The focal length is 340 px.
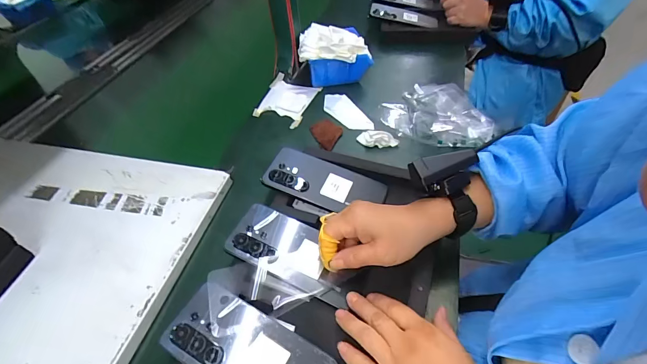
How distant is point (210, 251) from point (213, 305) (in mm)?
103

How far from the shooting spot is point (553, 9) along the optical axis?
28.33 inches

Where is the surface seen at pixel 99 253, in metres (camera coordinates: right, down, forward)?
(-0.290, 0.093, 0.433)

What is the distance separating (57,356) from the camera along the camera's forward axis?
0.353 metres

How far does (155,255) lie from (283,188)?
0.606ft

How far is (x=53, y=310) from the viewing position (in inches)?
15.24

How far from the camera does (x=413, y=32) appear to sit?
2.697 feet

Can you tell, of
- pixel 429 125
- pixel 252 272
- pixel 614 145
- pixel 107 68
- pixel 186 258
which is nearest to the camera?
pixel 614 145

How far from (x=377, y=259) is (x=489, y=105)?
84.3 cm

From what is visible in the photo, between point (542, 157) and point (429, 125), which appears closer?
point (542, 157)

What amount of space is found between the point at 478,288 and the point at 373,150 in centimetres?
26.5

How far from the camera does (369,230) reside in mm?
344

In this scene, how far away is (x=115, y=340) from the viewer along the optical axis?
0.360m

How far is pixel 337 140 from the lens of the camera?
1.944ft

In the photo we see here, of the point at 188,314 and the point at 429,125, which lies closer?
the point at 188,314

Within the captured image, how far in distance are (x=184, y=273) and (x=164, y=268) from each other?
0.083ft

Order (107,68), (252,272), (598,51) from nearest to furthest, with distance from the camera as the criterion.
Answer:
(252,272) → (107,68) → (598,51)

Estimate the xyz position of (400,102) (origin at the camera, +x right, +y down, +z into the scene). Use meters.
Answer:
(0.151, -0.156, 0.660)

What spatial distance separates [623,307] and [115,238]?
1.699 feet

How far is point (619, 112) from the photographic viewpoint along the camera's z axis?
281mm

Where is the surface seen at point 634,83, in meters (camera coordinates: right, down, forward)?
(0.264, -0.084, 0.285)

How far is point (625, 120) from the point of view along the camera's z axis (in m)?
0.268

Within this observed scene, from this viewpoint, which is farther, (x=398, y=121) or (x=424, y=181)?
(x=398, y=121)
